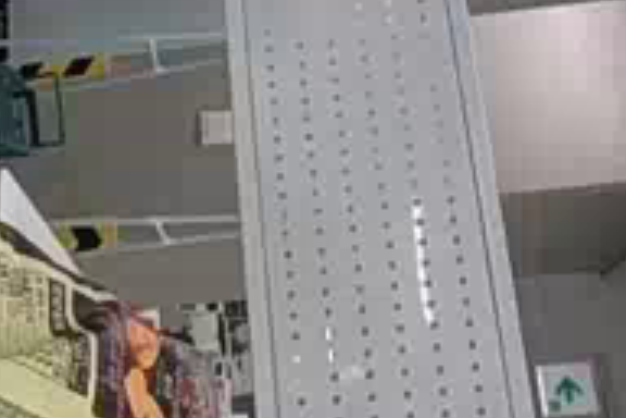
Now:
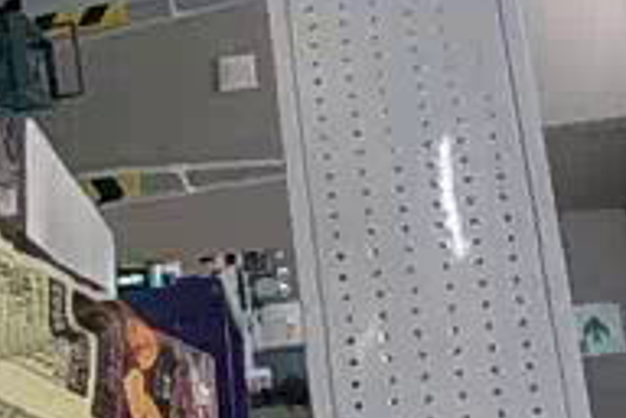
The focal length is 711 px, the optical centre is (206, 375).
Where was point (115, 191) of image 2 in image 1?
[93, 239]
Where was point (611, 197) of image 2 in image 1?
[585, 261]
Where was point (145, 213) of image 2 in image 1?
[121, 264]
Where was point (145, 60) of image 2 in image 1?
[128, 111]
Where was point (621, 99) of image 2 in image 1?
[591, 168]
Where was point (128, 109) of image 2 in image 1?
[110, 158]
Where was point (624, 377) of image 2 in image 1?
out of view
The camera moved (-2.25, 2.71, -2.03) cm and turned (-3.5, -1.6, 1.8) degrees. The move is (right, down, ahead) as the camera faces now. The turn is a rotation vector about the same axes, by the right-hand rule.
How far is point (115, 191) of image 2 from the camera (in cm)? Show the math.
In image 1: (93, 239)
Lens distortion: small
Corrected for the turn = (93, 239) rotated by (3.5, 1.6, -1.8) degrees = (107, 197)
Shift in x = 107 - 115 = -8 px, too small to triangulate
Estimated depth ≈ 237.1 cm
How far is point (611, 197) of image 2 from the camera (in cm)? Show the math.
In image 1: (585, 261)
Lens distortion: small
Corrected for the turn = (585, 261) rotated by (3.5, 1.6, -1.8) degrees = (611, 201)
Shift in y = 201 - 197 = 4 px, too small to triangulate
Estimated depth ≈ 276.9 cm
